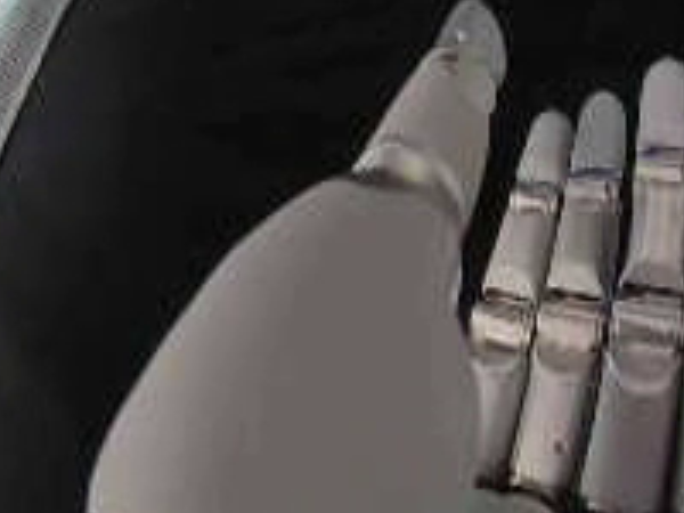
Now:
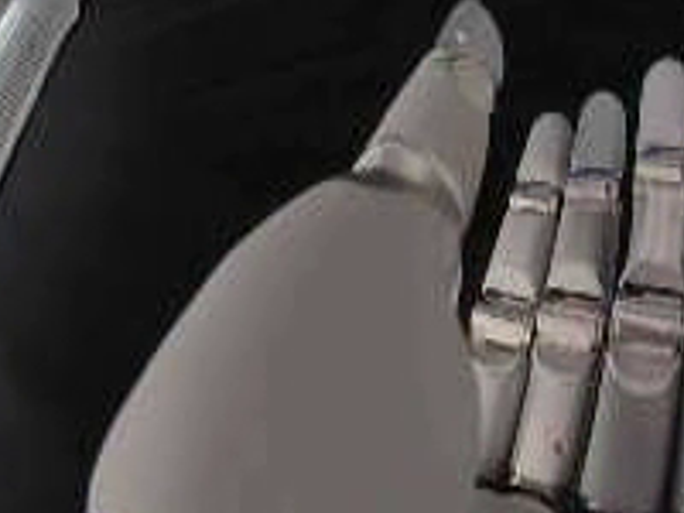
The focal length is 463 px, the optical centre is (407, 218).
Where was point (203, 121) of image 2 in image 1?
[205, 87]
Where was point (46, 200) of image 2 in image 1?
[48, 166]
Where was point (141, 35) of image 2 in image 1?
[144, 3]
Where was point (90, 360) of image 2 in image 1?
[91, 324]
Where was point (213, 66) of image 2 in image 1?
[215, 33]
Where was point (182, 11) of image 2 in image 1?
out of view
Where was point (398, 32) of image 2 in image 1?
out of view
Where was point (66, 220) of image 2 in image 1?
[68, 186]
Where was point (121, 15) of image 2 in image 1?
out of view
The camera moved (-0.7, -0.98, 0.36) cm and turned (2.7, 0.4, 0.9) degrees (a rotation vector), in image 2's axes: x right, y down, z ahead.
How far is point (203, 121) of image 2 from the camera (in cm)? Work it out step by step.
Same point in image 1: (205, 87)
Lens distortion: too large to triangulate
Depth ≈ 96.7 cm
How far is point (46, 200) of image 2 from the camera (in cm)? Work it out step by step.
Same point in image 1: (48, 166)
Lens distortion: too large to triangulate
Depth ≈ 105.8 cm
